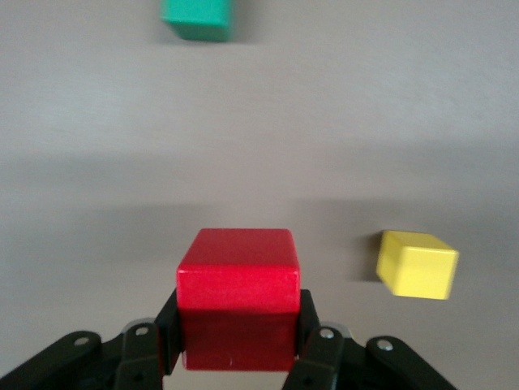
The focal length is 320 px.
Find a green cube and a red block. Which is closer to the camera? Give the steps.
Green cube: at (197, 19), depth ≈ 24.9 cm
Red block: at (238, 280), depth ≈ 12.8 cm
Depths: 12.8 < 24.9
Closer: red block
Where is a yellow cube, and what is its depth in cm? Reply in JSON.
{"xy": [416, 265], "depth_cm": 29.2}
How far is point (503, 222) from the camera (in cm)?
32.8
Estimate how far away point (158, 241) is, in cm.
34.4
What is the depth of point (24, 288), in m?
0.361
